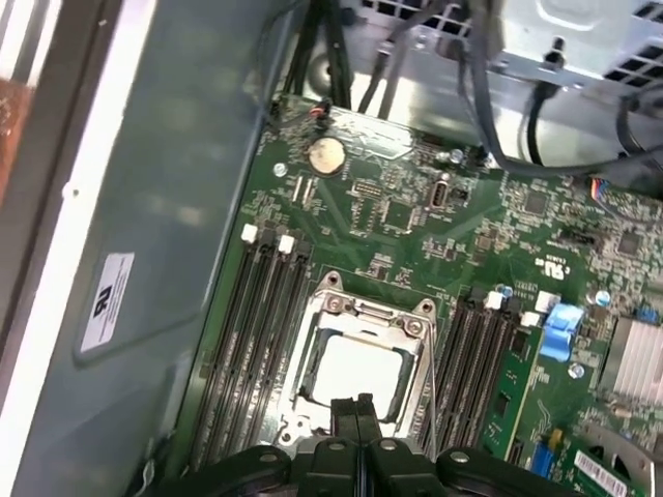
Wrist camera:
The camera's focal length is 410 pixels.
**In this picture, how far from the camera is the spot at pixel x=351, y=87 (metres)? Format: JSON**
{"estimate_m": 0.252}

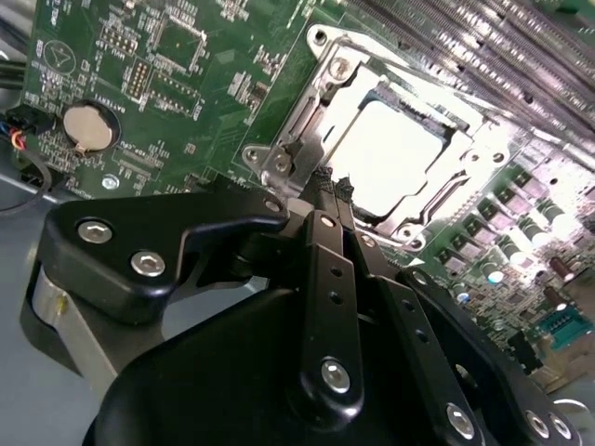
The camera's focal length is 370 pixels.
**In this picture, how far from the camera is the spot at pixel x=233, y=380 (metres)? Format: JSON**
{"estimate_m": 0.062}

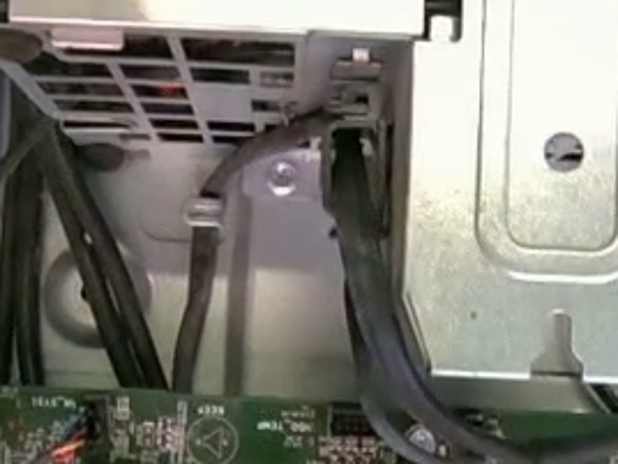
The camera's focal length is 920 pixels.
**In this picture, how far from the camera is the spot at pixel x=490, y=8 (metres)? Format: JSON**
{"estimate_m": 0.148}

